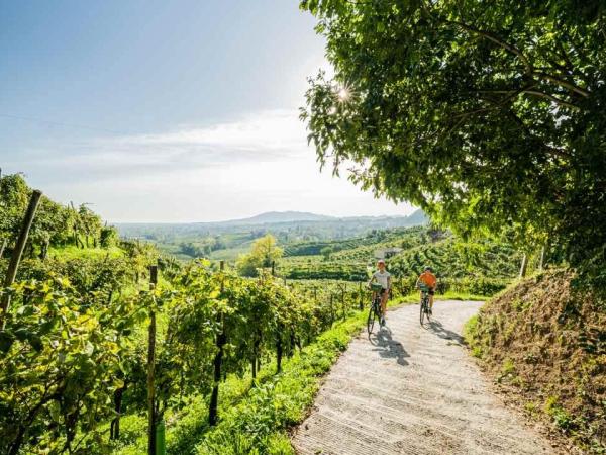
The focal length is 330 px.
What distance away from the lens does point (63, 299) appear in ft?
8.96

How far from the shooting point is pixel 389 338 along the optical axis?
10.7 metres

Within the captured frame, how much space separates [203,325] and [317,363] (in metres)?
4.28

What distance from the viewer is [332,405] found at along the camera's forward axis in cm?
623

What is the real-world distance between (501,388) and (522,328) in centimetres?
200

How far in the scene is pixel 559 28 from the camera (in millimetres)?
3707

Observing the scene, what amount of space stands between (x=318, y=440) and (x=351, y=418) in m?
0.83

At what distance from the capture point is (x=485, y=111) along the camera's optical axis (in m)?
4.93

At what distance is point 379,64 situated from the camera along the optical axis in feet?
14.6

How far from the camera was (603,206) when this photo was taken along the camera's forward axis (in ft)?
12.2

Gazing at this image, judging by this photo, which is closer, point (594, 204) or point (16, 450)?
point (16, 450)

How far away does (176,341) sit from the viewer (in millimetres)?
5512

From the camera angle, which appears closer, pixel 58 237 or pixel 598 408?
pixel 598 408

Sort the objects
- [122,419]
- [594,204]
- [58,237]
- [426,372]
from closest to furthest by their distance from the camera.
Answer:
[594,204] < [426,372] < [122,419] < [58,237]

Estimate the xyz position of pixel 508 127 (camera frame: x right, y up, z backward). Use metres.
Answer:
(3.08, 1.49, -4.91)

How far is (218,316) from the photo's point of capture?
6723 mm

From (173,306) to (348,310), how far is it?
607 inches

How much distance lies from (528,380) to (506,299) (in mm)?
4208

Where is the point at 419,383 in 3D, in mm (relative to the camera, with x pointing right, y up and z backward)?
(2540, -3397, -7133)

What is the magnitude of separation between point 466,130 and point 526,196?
1376 mm

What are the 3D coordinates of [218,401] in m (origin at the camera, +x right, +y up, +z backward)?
(-2.33, -4.82, -9.05)

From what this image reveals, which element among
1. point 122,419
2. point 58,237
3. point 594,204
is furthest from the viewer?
point 58,237

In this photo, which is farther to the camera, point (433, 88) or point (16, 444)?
point (433, 88)
